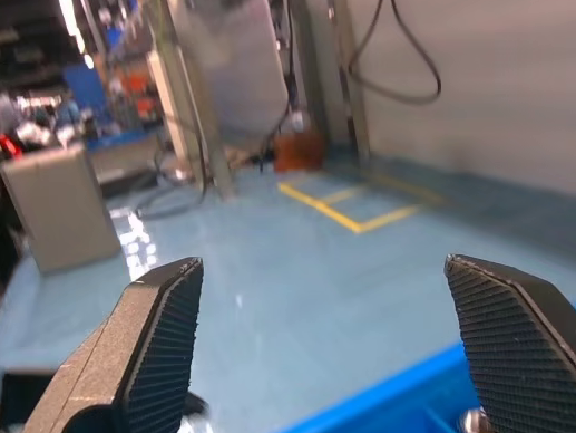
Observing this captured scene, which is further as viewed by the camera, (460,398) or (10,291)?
(10,291)

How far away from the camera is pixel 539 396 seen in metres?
0.07

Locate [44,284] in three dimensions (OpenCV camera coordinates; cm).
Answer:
(-34.7, 9.6, 60.7)

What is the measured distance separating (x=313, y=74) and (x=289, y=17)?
130 millimetres

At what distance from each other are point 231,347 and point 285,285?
10.5 centimetres

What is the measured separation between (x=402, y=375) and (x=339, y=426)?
4.7 centimetres

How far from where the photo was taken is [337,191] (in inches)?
28.91

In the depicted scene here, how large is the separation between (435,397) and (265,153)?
0.81 meters

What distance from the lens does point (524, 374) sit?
0.243 ft

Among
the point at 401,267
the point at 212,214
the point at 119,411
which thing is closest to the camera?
the point at 119,411

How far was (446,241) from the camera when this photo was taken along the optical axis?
501 mm

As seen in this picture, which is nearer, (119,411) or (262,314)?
(119,411)

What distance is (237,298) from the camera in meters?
0.48

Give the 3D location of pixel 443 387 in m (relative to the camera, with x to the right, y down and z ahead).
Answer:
(0.088, 0.097, 0.248)

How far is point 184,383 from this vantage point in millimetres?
82

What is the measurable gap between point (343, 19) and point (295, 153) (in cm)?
27.0

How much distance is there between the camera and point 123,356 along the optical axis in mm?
64

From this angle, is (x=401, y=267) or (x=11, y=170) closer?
(x=401, y=267)

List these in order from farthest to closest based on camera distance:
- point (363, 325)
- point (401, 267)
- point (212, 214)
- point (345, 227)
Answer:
point (212, 214)
point (345, 227)
point (401, 267)
point (363, 325)

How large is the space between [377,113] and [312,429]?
754 mm

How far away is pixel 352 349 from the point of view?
368mm

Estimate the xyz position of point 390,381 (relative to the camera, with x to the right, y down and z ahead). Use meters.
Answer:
(0.056, 0.091, 0.242)

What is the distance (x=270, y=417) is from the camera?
0.32 m
